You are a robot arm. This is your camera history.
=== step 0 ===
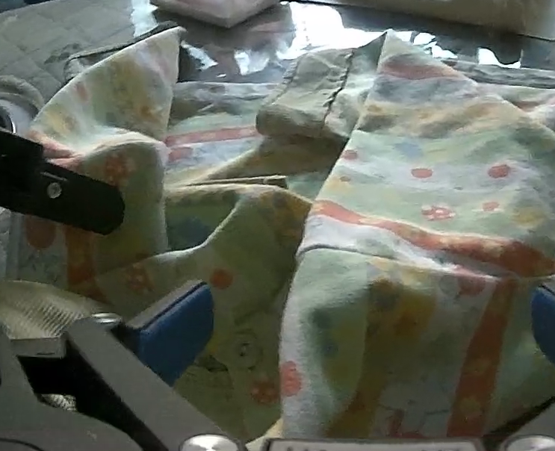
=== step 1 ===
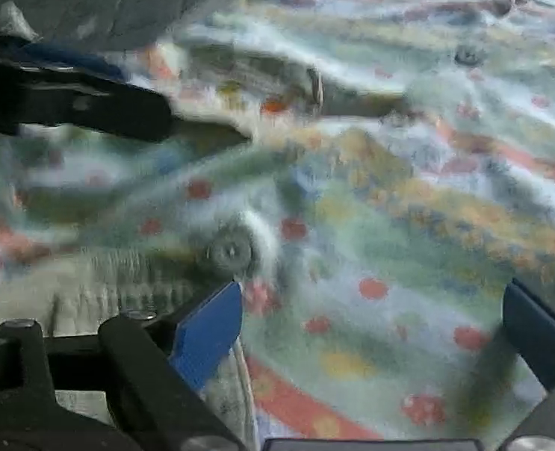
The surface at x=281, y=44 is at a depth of 29.3 cm.
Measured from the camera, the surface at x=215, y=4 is 35.7 cm away.
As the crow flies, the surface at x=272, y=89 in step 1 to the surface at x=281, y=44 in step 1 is 4.5 cm.
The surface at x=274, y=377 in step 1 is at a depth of 15.6 cm.
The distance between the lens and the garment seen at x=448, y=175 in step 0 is 22.3 cm.
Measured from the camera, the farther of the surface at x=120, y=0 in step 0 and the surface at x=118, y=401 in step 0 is the surface at x=120, y=0 in step 0.
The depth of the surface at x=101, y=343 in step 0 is 8.6 cm.
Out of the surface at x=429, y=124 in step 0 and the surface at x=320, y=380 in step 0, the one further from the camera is the surface at x=429, y=124 in step 0.
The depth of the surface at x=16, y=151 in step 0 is 13.3 cm.
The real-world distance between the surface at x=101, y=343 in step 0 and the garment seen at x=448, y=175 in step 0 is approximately 17.4 cm.
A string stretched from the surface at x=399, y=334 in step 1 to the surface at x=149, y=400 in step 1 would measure 10.3 cm.
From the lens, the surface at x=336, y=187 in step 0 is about 21.3 cm away.
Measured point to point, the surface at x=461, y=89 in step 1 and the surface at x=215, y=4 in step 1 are 19.5 cm apart.
